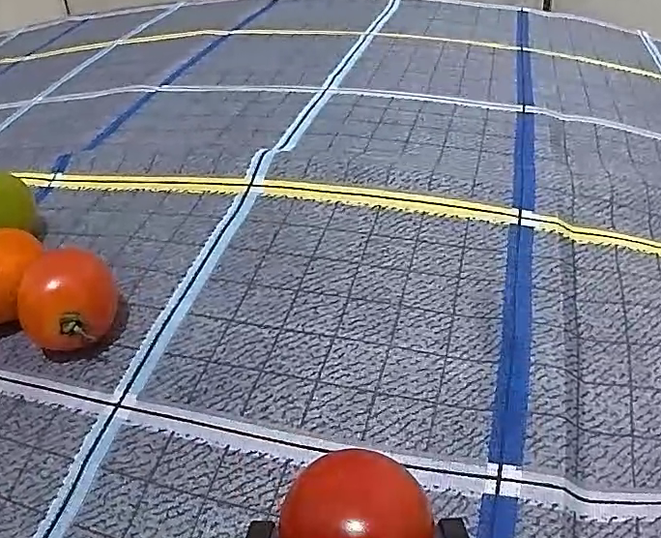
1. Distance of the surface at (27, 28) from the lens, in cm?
~56.8 cm.
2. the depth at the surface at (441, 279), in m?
~0.188 m.
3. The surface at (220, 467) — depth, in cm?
~13.8 cm.
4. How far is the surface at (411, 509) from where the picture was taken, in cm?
~10.0 cm.
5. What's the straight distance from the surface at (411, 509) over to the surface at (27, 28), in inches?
~26.3 in.
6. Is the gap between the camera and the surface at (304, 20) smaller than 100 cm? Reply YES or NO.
YES.
